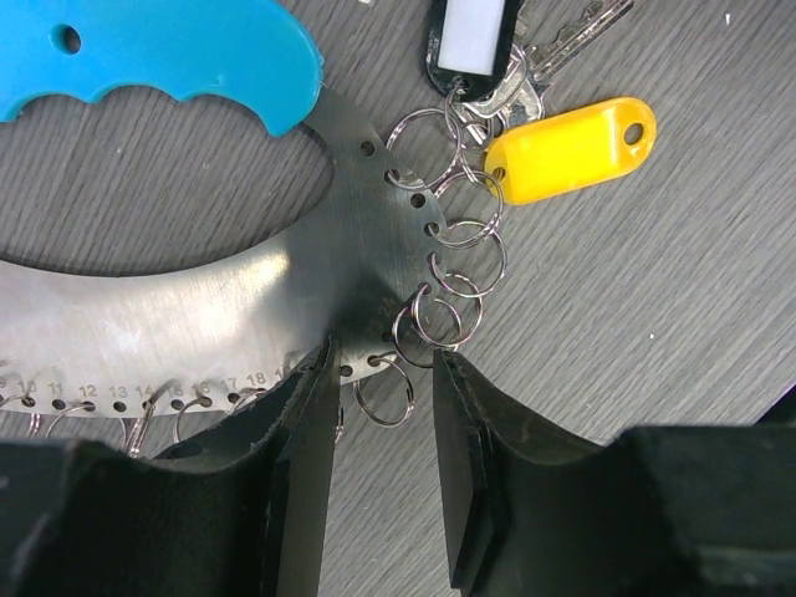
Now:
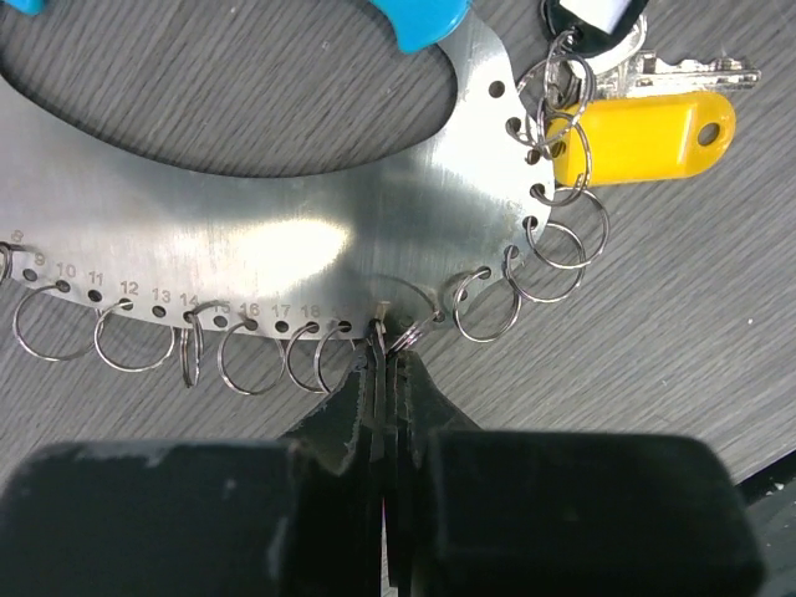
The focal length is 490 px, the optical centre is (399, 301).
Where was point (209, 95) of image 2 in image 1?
[113, 223]
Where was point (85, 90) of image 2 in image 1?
[1, 237]
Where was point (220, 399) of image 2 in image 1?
hidden
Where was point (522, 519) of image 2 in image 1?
on the gripper
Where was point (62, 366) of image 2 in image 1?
hidden
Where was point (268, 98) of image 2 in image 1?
[165, 218]
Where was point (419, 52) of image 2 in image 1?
[289, 157]
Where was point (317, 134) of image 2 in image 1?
[215, 240]
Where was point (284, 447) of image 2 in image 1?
on the gripper
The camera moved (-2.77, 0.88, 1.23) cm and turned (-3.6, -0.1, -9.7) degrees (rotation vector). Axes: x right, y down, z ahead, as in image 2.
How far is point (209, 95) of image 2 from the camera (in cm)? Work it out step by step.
Same point in image 1: (113, 223)
Lens distortion: small
With the camera's turn undone = (113, 223) rotated by (3.6, 0.1, 9.7) degrees = (130, 143)
Disparity in x = 130 - 209 = -79 px
Pixels from centre = 130 - 399 = -269 px
Depth = (focal length · move right - pixels from centre · move ahead) / disparity = (490 · (-2.77) - (-269) · 1.23) / (-79) = (-1357.3 - (-330.87)) / (-79) = -1026.43 / (-79) = 13.0 cm
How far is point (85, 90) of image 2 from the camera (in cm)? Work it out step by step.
Same point in image 1: (1, 237)
Lens distortion: small
With the camera's turn undone = (1, 237) rotated by (3.6, 0.1, 9.7) degrees = (16, 138)
Disparity in x = 16 - 85 = -69 px
Pixels from centre = 16 - 399 = -383 px
Depth = (focal length · move right - pixels from centre · move ahead) / disparity = (490 · (-2.77) - (-383) · 1.23) / (-69) = (-1357.3 - (-471.09)) / (-69) = -886.21 / (-69) = 12.8 cm
